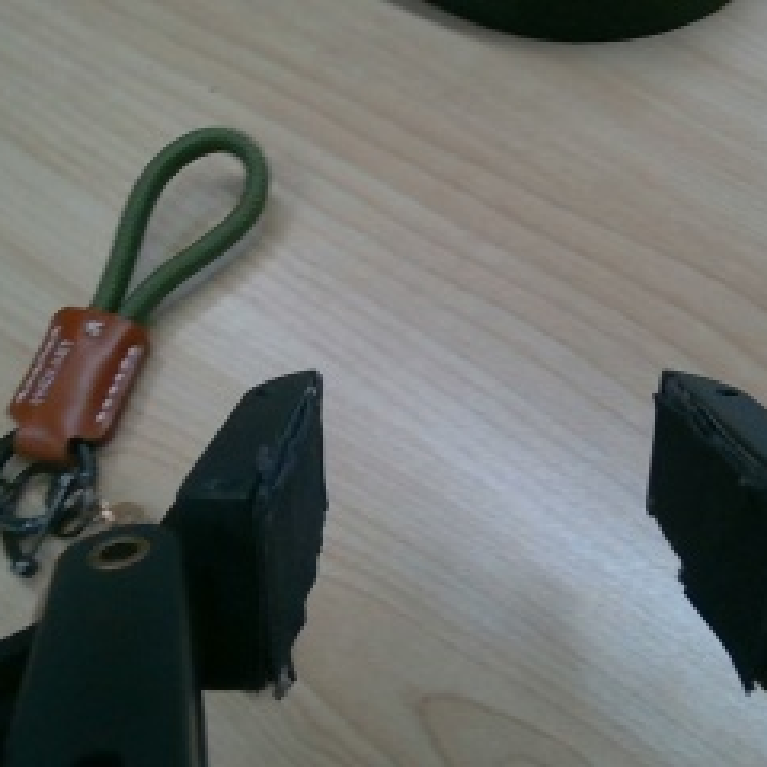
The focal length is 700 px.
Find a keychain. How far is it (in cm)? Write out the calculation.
Location: (65, 407)
Edges: (9, 566), (229, 133)
Apparent size = sqrt((229 - 9)^2 + (566 - 133)^2) = 486 px
True size ≈ 12.6 cm
Depth = focal length * true size / apparent size = 700 * 12.6 / 486 = 18.1 cm
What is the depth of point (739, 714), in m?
0.145
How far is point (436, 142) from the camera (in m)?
0.215
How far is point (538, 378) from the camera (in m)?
0.179
